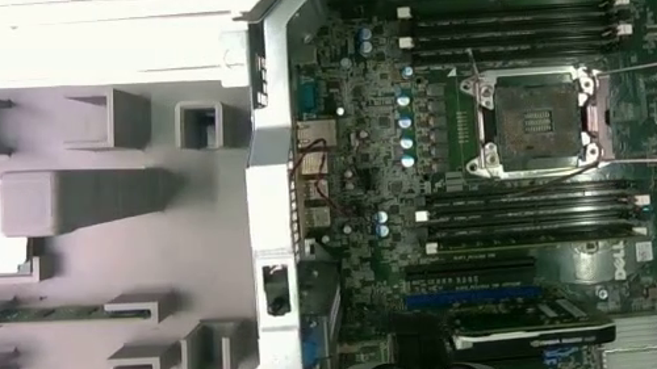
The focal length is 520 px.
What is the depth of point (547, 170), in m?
0.358
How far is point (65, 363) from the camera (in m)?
0.359
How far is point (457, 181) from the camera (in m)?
0.358
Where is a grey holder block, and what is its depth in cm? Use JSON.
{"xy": [113, 120], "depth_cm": 32.8}
